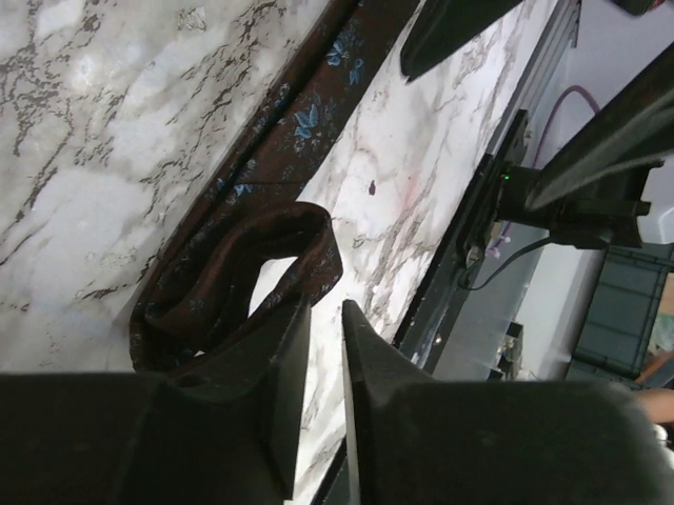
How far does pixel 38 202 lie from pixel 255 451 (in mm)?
92

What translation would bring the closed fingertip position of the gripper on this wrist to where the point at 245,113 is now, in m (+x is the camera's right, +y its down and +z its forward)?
(-0.029, -0.074, 0.007)

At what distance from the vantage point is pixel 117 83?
0.380 ft

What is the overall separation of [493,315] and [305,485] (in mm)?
481

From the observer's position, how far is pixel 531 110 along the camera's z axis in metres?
0.515

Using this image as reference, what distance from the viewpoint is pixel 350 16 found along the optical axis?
0.182m

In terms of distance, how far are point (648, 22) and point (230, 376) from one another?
0.697 meters

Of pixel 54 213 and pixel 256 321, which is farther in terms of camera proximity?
pixel 256 321

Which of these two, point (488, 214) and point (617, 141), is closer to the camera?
point (617, 141)

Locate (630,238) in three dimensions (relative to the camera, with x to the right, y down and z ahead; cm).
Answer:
(26.6, -1.8, 37.4)

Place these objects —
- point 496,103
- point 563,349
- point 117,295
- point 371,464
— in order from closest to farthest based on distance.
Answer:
point 371,464
point 117,295
point 496,103
point 563,349

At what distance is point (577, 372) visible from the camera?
2.094 metres

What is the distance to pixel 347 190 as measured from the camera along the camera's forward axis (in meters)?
0.227

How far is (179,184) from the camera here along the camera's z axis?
141 mm

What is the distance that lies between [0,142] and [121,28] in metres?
0.044

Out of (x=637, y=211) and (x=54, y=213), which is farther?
(x=637, y=211)

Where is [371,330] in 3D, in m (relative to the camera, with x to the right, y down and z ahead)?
(0.008, 0.019, 0.108)

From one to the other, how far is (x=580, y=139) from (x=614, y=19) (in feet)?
1.946

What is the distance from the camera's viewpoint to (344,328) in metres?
0.110

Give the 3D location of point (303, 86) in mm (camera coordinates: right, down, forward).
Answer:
(-15, -71, 171)

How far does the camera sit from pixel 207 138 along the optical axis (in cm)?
14.6

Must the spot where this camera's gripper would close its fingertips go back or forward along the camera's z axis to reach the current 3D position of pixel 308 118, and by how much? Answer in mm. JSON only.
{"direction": "forward", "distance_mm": 20}

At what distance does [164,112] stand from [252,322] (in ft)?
0.238

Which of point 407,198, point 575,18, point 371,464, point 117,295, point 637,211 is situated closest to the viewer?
point 371,464

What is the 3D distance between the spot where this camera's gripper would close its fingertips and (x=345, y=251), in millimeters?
98

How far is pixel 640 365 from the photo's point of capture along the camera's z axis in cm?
204.0

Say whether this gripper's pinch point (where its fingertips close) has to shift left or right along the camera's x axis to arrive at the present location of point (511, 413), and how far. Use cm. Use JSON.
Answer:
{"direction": "right", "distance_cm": 2.0}
